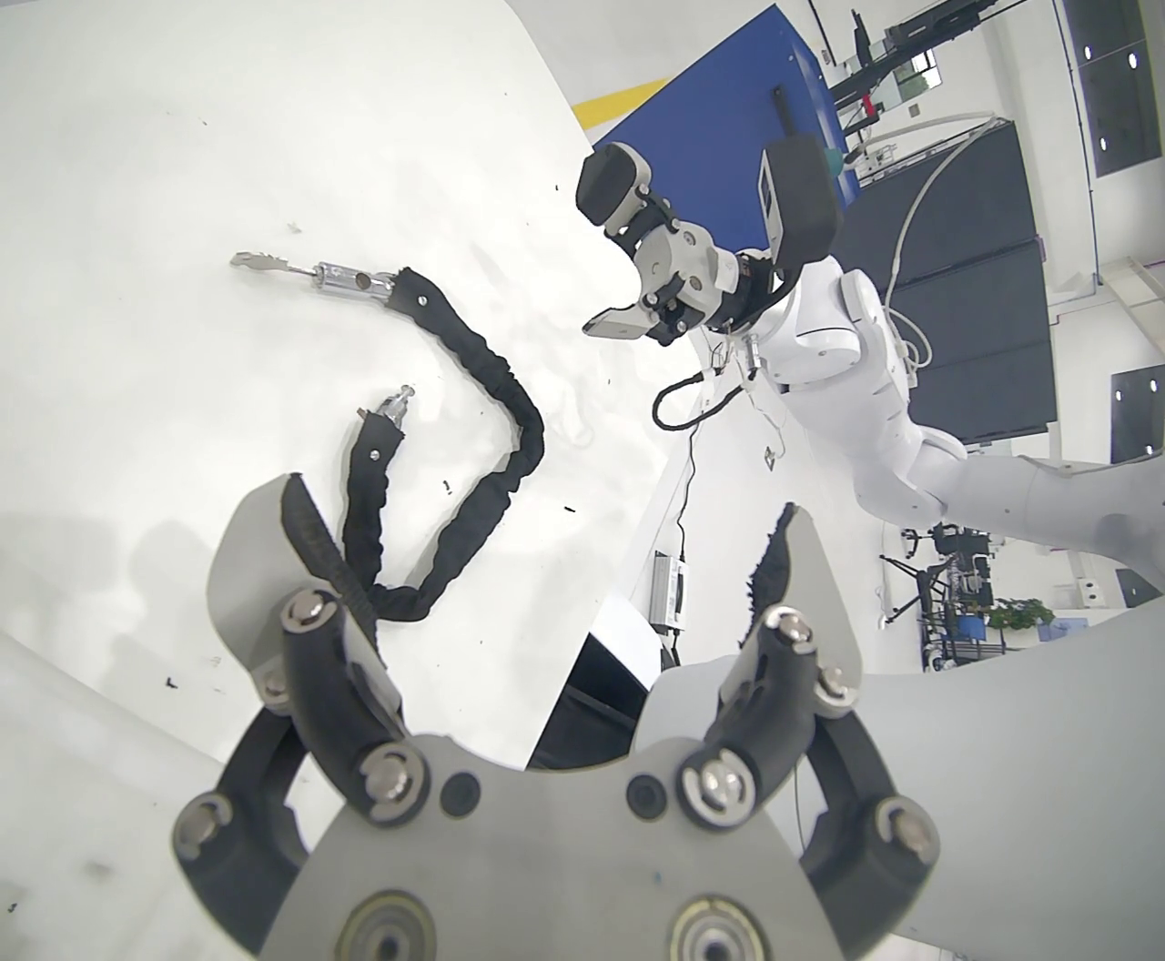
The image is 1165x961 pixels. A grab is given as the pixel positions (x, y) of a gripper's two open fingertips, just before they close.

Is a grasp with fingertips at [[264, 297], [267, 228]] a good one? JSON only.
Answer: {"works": true}

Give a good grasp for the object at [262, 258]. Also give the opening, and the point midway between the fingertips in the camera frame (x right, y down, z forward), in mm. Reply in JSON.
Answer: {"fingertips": [[225, 252], [299, 270]], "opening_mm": 43, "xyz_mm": [-189, -146, 270]}

